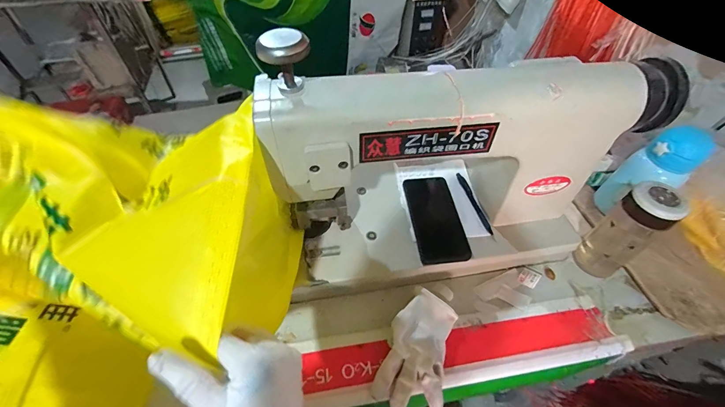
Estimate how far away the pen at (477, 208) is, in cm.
57.0
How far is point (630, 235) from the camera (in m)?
0.463
